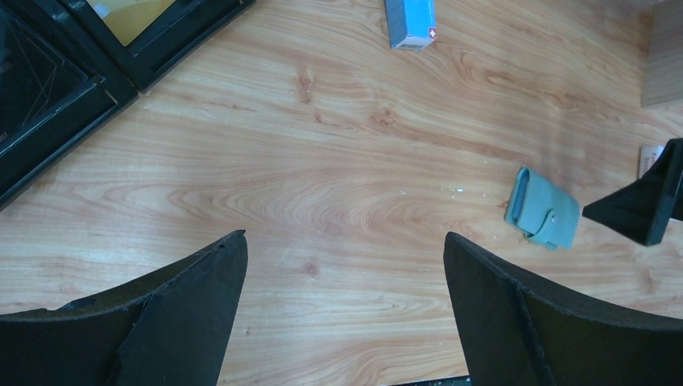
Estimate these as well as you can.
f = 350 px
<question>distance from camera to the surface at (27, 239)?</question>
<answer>9.3 inches</answer>
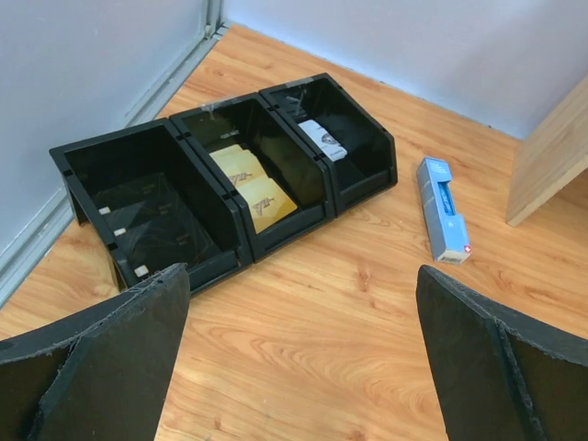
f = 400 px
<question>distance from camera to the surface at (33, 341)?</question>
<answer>3.0 inches</answer>
